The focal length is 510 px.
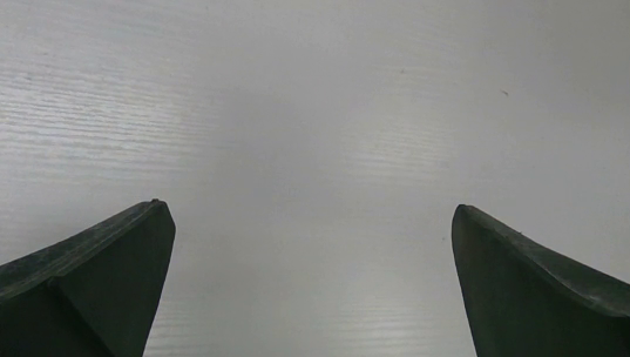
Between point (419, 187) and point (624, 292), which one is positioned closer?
point (624, 292)

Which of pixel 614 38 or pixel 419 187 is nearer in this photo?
pixel 419 187

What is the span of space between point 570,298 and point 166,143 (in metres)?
0.216

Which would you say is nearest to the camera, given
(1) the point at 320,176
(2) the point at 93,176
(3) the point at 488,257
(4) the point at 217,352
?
(3) the point at 488,257

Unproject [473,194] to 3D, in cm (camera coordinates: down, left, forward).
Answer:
(1.1, -11.0, 35.0)

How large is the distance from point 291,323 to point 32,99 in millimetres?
174

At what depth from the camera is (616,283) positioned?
0.088 m

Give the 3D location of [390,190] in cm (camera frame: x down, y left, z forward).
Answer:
(0.7, -4.7, 31.9)

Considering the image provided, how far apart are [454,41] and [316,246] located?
17.0 cm

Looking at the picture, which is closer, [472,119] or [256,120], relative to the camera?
[256,120]

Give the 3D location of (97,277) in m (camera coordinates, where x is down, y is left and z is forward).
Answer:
(0.020, 0.044, 0.104)

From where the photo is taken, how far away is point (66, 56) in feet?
0.780

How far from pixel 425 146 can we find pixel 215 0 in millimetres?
158

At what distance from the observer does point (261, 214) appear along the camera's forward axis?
28.1 cm

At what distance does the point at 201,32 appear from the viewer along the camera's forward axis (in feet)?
0.873

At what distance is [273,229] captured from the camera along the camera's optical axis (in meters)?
0.284

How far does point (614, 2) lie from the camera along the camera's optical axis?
425 millimetres

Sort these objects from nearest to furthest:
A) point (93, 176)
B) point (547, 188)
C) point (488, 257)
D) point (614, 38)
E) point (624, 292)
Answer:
point (624, 292)
point (488, 257)
point (93, 176)
point (547, 188)
point (614, 38)

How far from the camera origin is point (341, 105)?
30.3 centimetres

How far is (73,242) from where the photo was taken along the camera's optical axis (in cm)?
10.9

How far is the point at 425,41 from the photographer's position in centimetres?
33.2

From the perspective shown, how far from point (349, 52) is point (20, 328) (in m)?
0.256

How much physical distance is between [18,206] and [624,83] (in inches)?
18.07
